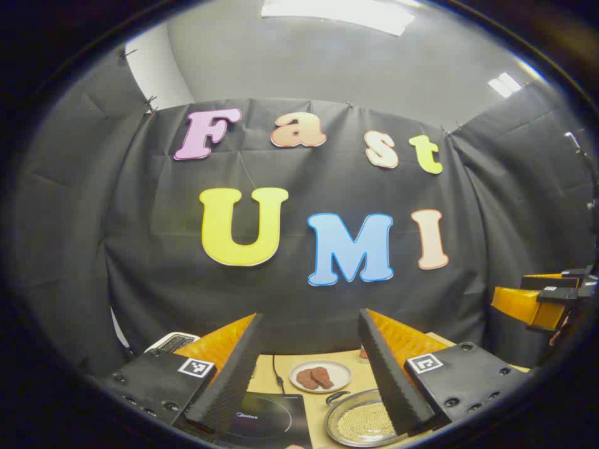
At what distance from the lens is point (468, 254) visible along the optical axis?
68.6 centimetres

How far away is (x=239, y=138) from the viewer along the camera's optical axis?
755mm

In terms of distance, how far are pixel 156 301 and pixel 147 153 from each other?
2.488 ft

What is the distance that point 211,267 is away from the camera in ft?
2.01

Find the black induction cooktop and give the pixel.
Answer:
[274,421]

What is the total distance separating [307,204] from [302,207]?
0.02 metres

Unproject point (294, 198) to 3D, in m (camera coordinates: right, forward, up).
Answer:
(-0.019, 0.696, 0.103)

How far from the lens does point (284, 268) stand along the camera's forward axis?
2.092ft

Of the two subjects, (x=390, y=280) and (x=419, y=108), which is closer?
(x=390, y=280)

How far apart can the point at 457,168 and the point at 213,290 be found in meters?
1.32

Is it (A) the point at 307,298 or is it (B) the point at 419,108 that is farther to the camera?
(B) the point at 419,108

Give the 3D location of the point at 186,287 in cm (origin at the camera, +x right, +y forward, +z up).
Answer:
(-40.2, 59.3, -25.0)

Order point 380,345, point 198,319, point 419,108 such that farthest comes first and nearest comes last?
1. point 419,108
2. point 198,319
3. point 380,345

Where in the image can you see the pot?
(359, 424)

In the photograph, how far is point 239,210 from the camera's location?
0.67 metres

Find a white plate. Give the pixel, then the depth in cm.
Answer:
(320, 376), 45.0 cm

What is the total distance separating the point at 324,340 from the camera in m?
0.63

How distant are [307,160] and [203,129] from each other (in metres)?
0.53

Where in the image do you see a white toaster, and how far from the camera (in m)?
(175, 342), 0.425 m

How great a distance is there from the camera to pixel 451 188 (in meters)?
0.78

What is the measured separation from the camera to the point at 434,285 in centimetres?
65.9
